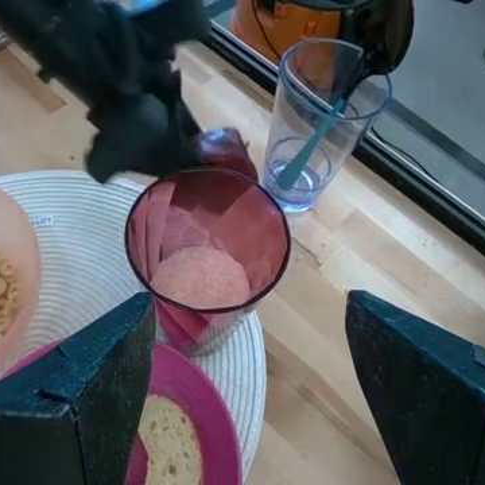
In the photo, the translucent pink cup at (x=206, y=256) is found to the left of the gripper.
For the fingertips to be even with the translucent pink cup at (x=206, y=256), the arm must advance twenty-one centimetres.
